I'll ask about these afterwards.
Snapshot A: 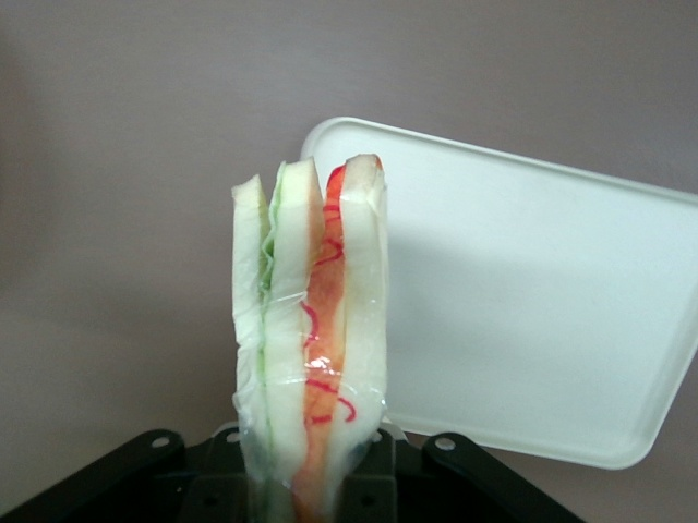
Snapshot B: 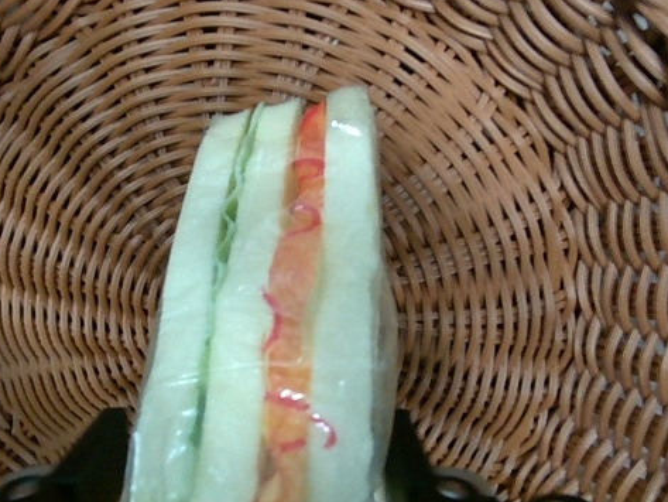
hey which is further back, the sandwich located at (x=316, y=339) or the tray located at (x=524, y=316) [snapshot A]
The tray
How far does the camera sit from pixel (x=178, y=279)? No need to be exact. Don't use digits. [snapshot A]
Thirty-eight centimetres
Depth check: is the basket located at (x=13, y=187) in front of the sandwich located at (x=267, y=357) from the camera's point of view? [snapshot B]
Nope
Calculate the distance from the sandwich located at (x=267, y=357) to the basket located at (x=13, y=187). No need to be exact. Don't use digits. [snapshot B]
Thirteen centimetres
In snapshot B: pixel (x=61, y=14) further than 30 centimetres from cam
Nope
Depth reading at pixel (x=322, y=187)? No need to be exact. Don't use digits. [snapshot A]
Thirty-five centimetres
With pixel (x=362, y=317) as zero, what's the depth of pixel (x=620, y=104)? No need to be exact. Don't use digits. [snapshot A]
Twenty-three centimetres
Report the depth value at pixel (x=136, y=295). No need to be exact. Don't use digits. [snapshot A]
Thirty-eight centimetres
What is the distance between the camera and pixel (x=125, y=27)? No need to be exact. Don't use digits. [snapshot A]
Thirty-three centimetres
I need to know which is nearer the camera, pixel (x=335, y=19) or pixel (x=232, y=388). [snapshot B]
Pixel (x=232, y=388)
